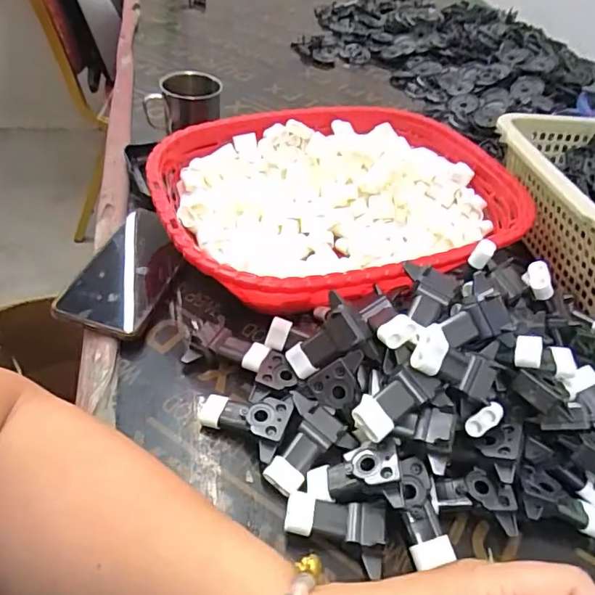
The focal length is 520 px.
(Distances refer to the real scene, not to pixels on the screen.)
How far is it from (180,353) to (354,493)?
186mm

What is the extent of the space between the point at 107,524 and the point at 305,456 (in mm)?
151

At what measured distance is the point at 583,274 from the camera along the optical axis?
0.47 meters

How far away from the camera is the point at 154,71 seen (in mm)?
823

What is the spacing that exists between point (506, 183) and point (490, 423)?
0.29m

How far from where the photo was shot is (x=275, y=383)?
39.9 cm

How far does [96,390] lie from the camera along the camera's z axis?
401 millimetres

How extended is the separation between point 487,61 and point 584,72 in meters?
0.20

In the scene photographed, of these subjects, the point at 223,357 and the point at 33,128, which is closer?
the point at 223,357

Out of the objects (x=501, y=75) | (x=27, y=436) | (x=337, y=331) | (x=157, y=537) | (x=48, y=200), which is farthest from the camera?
(x=48, y=200)

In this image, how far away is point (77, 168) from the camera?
184.4 cm

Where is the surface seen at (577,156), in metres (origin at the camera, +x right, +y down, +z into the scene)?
(0.325, -0.164, 0.605)

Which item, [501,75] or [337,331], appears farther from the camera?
[501,75]

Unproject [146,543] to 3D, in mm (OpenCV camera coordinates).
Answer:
(-72, 116, 247)

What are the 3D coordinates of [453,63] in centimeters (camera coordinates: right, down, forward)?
(27.7, -41.6, 92.7)

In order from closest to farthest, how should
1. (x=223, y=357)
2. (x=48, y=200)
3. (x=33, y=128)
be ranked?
1. (x=223, y=357)
2. (x=48, y=200)
3. (x=33, y=128)

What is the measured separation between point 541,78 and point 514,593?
83.9 centimetres

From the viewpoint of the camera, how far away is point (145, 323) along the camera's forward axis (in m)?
0.45

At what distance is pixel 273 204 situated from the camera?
0.53 m

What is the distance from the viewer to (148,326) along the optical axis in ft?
1.46

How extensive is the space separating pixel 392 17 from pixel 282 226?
748mm

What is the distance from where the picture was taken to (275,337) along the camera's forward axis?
1.369 ft

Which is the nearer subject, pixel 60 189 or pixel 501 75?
pixel 501 75
